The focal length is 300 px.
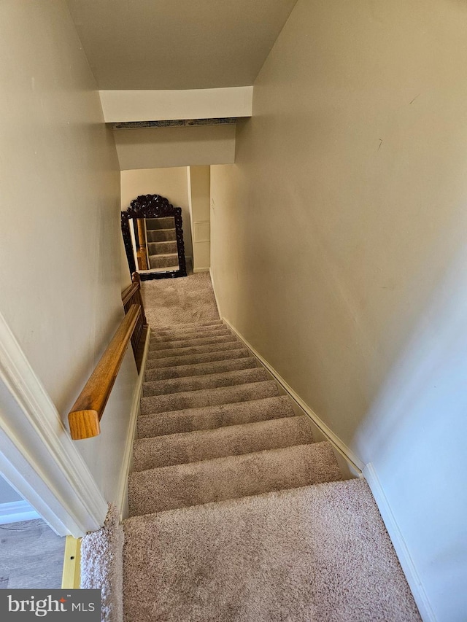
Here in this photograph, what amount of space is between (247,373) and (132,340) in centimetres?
92

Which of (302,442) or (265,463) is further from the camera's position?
(302,442)

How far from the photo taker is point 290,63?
4.62ft

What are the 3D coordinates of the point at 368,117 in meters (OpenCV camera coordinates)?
(0.38, -0.54, 0.85)

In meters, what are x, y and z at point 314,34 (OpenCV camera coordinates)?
(0.30, -1.03, 1.13)

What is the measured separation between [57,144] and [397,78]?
0.94 m

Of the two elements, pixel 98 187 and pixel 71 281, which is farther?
pixel 98 187

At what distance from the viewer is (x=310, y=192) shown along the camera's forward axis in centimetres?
129

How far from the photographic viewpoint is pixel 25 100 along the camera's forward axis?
2.34ft

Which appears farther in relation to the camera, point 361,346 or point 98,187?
point 98,187

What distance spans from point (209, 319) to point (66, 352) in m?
4.51

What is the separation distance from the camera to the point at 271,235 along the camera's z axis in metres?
1.89

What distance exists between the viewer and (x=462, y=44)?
0.56 meters

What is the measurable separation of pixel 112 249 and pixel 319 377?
134 centimetres

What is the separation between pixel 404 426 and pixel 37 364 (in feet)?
3.23

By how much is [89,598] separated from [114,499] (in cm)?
26

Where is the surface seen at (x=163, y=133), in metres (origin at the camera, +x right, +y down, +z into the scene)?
(-0.63, -1.60, 2.74)

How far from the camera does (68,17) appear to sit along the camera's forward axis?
125 cm

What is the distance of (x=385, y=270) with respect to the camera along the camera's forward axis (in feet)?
2.83

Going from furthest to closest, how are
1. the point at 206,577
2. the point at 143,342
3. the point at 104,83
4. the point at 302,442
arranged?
the point at 143,342 → the point at 104,83 → the point at 302,442 → the point at 206,577

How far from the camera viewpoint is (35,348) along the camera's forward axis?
0.63 meters

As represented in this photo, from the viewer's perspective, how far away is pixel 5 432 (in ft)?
2.02

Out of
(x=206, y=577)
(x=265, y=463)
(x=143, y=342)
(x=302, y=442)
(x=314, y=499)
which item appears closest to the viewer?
(x=206, y=577)
